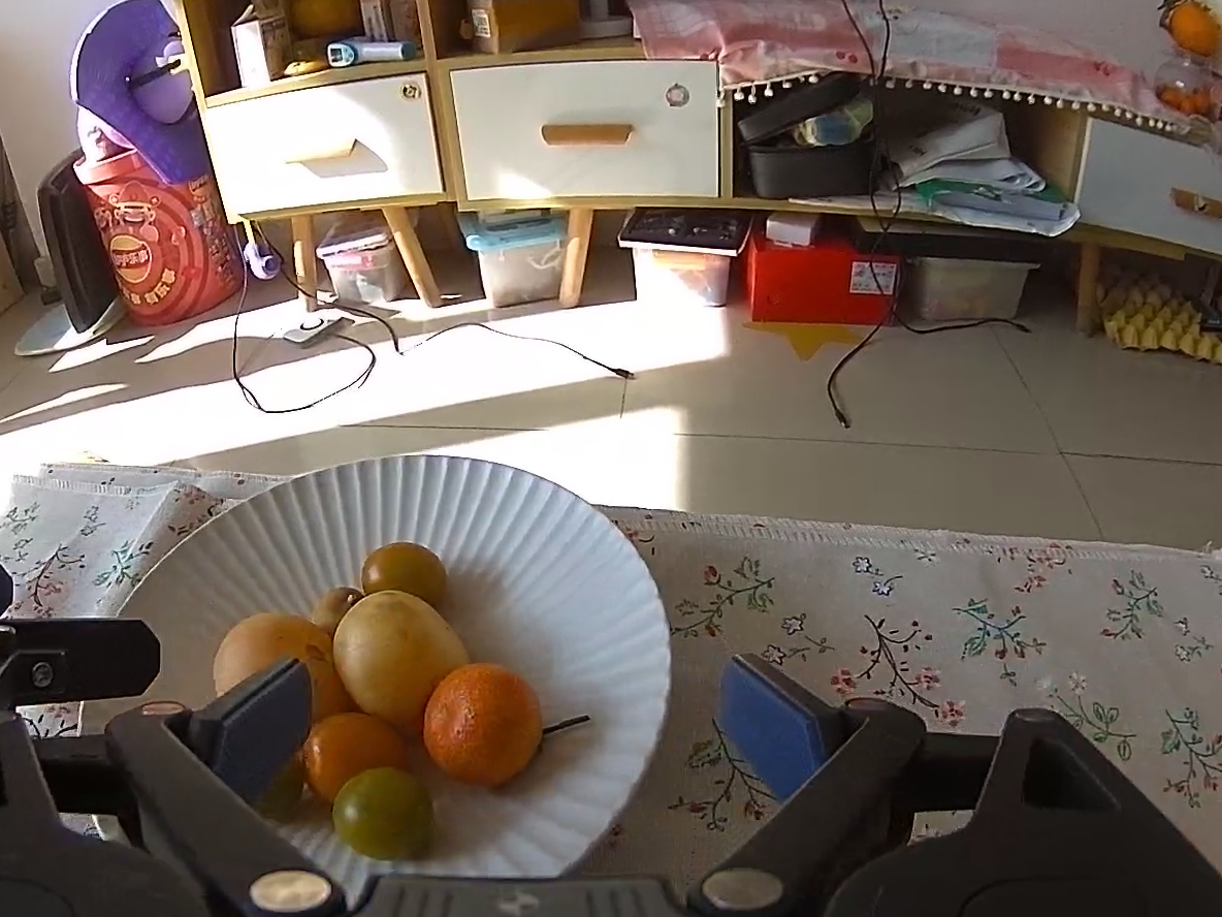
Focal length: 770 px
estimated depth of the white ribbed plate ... 0.275m.
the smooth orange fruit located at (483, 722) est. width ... 0.036m.
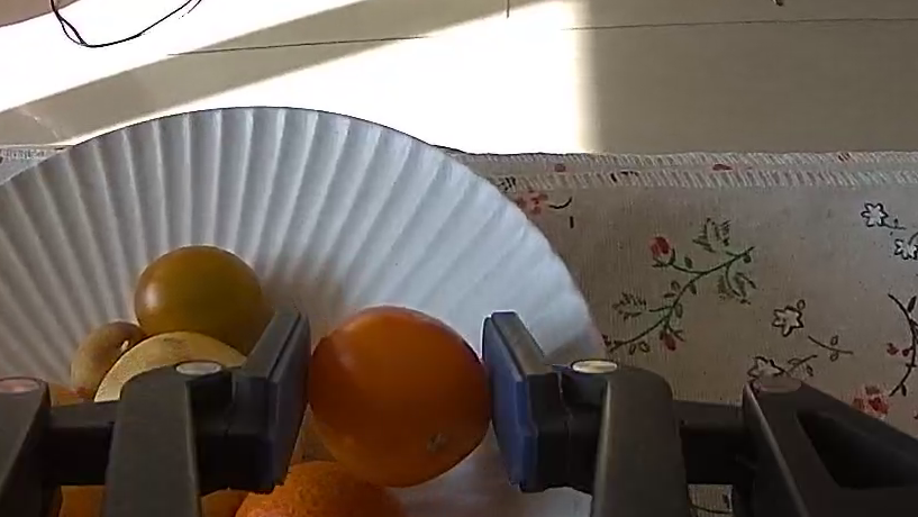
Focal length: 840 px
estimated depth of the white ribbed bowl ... 0.209m.
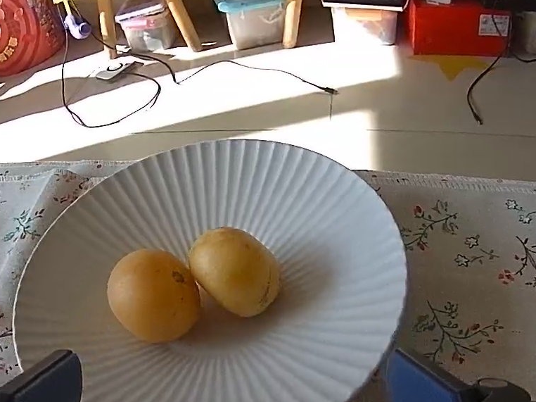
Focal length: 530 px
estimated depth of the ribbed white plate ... 0.240m.
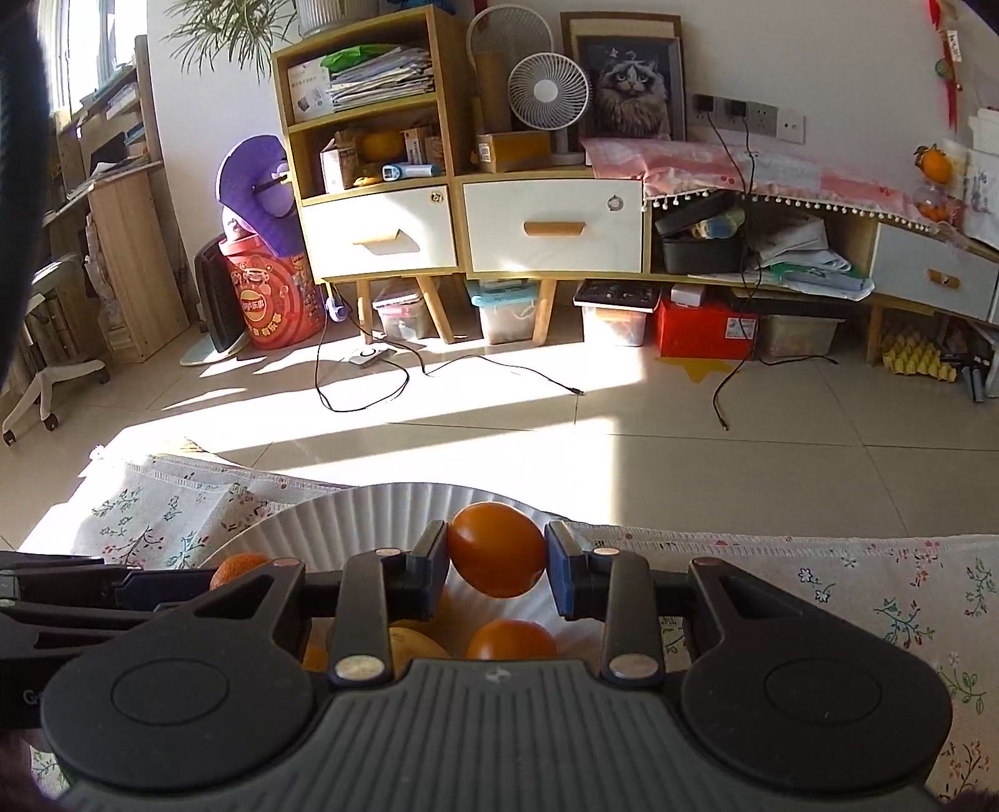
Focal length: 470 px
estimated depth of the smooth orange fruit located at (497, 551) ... 0.128m.
